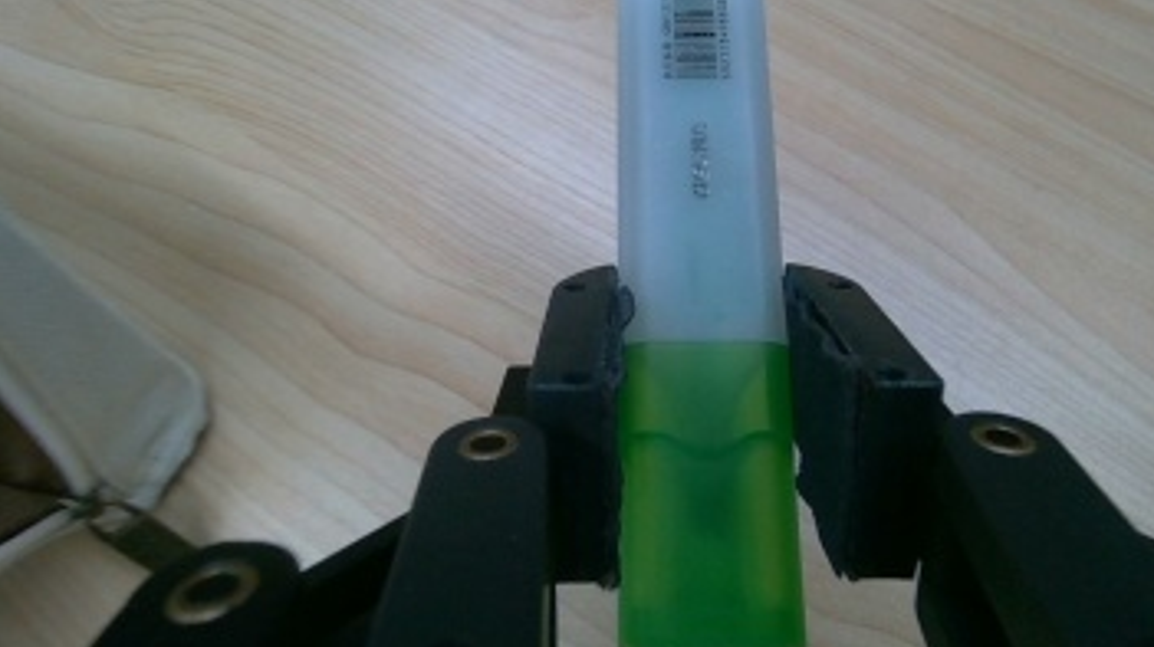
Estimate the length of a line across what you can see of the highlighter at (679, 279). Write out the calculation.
True span ≈ 2.0 cm
Edge pixels: (619, 280), (780, 278)
Span in pixels = √((780 − 619)² + (280 − 278)²) = 161 px
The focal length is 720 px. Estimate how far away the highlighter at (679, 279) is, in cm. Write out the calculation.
Distance = focal length × true span ÷ span in pixels = 720 × 2.0 ÷ 161 = 8.9 cm
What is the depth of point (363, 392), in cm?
18.5
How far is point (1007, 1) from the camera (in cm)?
23.2
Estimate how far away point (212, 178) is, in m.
0.211
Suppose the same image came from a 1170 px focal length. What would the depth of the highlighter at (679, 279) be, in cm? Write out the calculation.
Distance = focal length × true span ÷ span in pixels = 1170 × 2.0 ÷ 161 = 14.5 cm
